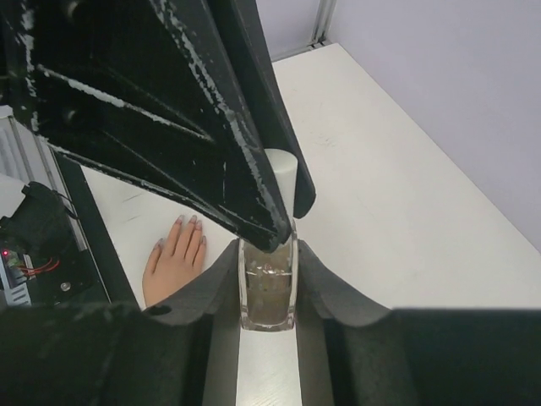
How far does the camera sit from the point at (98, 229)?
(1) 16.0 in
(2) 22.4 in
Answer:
2
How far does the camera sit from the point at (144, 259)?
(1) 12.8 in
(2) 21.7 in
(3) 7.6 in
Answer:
2
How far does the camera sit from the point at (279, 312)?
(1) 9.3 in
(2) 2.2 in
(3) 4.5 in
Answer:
3
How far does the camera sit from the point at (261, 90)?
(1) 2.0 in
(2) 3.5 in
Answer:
2
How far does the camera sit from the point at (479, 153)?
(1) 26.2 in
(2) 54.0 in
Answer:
1
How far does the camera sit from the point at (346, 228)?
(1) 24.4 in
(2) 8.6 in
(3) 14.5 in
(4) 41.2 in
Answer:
1
